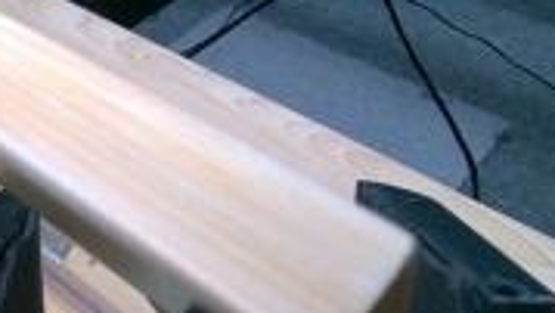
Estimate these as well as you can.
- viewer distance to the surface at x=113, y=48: 541 millimetres
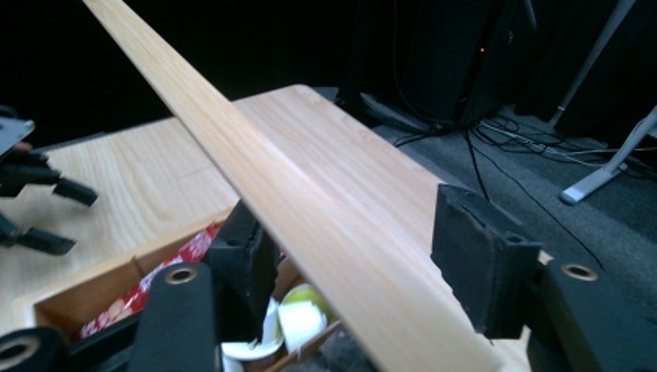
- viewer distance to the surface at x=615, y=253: 1288 millimetres
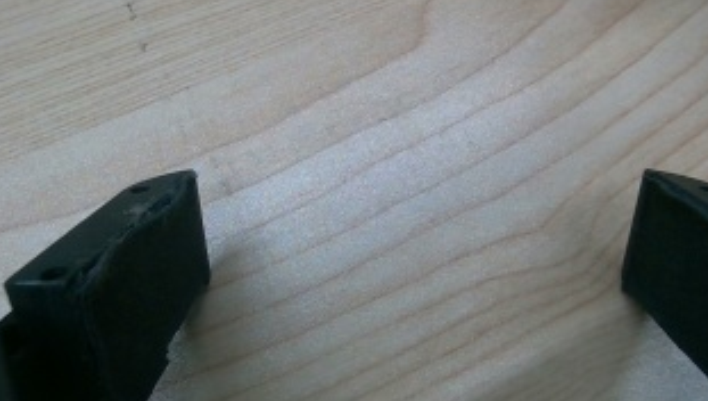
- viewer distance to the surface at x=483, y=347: 90 millimetres
